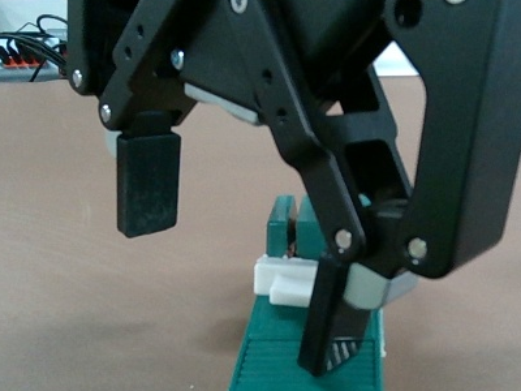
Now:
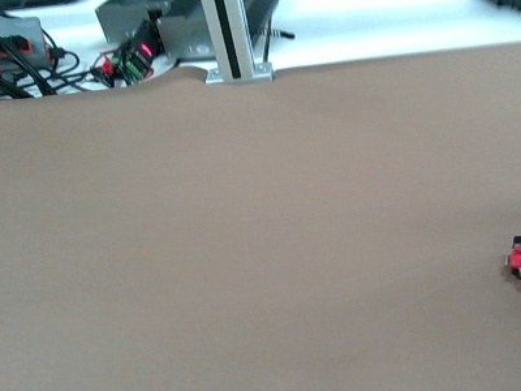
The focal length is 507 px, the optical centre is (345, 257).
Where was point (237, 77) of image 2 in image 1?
hidden
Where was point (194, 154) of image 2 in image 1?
hidden
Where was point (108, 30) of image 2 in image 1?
hidden
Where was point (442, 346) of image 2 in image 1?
hidden
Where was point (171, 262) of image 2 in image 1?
[218, 157]
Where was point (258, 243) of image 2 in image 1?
hidden
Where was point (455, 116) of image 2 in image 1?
hidden
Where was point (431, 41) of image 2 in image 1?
hidden
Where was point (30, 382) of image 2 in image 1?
[76, 210]
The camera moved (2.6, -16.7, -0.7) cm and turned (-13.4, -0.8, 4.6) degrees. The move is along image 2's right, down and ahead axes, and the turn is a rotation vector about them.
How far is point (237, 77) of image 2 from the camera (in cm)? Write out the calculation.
In image 1: hidden, so can't triangulate
Depth by eye ~ 60.4 cm
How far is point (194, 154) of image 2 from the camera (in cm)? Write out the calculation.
In image 1: hidden, so can't triangulate
Depth by eye ~ 49.5 cm
